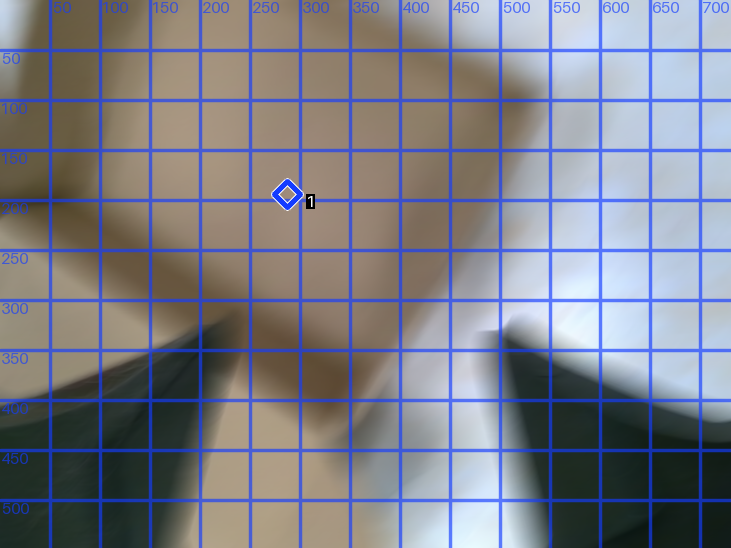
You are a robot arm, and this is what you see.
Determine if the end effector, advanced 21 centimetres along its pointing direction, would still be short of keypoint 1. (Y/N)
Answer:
N
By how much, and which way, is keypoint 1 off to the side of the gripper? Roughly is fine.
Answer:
left by 4 centimetres
